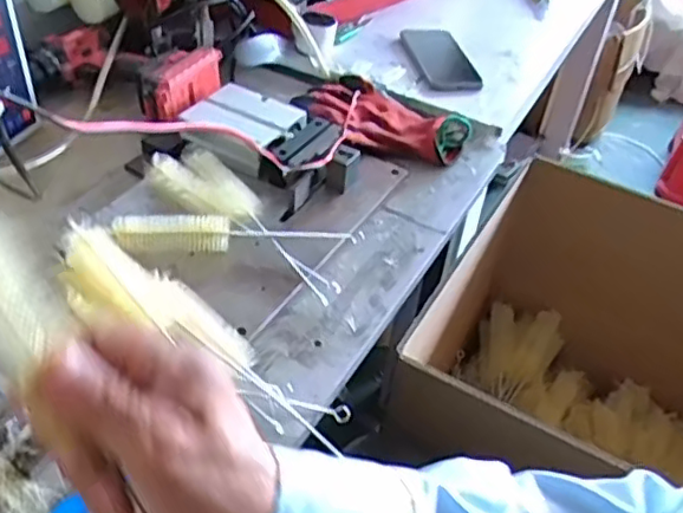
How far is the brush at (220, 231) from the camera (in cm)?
68.3
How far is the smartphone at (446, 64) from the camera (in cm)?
98.9
